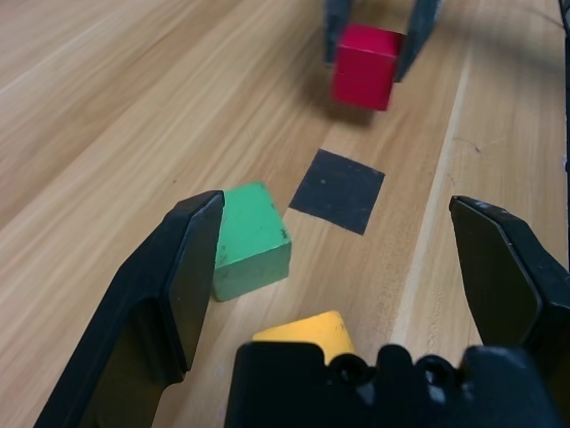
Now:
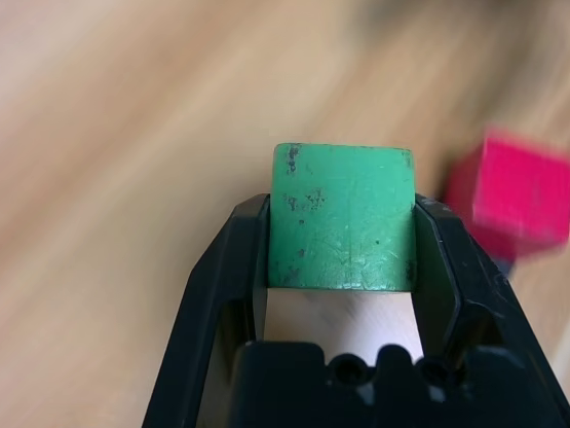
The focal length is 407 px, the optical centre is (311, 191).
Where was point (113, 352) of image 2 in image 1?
[56, 319]
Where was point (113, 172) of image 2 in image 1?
[49, 190]
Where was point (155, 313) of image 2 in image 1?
[93, 284]
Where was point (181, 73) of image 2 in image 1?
[103, 118]
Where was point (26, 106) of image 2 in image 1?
out of view
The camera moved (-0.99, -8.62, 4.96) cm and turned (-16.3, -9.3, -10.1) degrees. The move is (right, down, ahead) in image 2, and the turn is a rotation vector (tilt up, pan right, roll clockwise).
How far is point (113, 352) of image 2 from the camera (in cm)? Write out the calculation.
Same point in image 1: (56, 319)
Lens distortion: small
With the camera's turn undone = (56, 319) rotated by (16.3, 9.3, 10.1) degrees = (140, 159)
Shift in y = 159 - 352 = -193 px
Pixels from centre = 159 - 191 = -32 px
Depth = (focal length * move down - pixels from centre * move ahead) / shift = (407 * (-8.62) - (-32) * 4.96) / (-193) = (-3508.34 - (-158.72)) / (-193) = -3349.62 / (-193) = 17.4 cm
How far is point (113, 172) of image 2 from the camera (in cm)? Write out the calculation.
Same point in image 1: (49, 190)
Lens distortion: small
With the camera's turn undone = (49, 190) rotated by (16.3, 9.3, 10.1) degrees = (137, 37)
Shift in y = 37 - 172 = -135 px
Pixels from centre = 37 - 191 = -154 px
Depth = (focal length * move down - pixels from centre * move ahead) / shift = (407 * (-8.62) - (-154) * 4.96) / (-135) = (-3508.34 - (-763.84)) / (-135) = -2744.5 / (-135) = 20.3 cm
